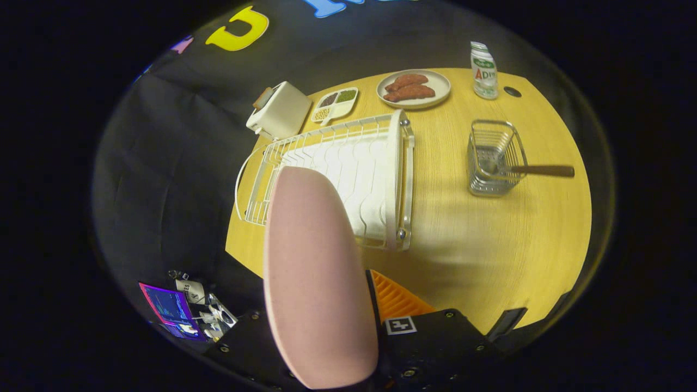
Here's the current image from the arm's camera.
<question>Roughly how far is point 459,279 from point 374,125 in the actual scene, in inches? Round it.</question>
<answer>16 inches</answer>
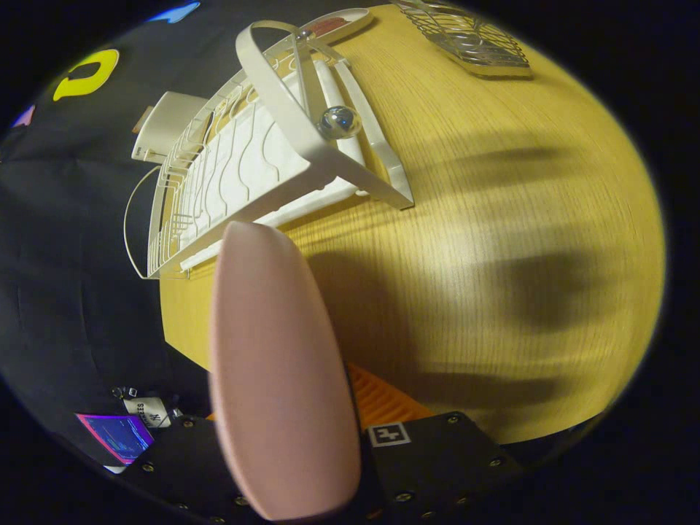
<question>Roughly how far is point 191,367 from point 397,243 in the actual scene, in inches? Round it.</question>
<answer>43 inches</answer>
